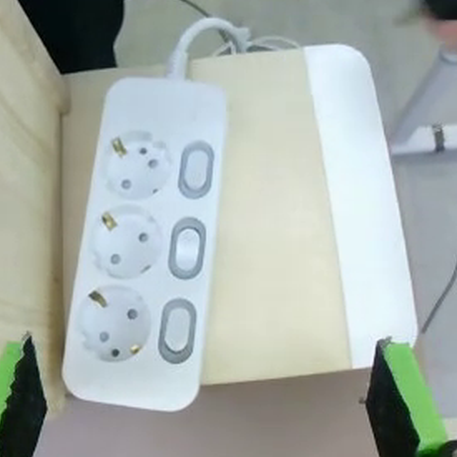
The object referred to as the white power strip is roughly 0.174 m long.
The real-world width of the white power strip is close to 0.070 m.
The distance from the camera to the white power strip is 0.304 m.
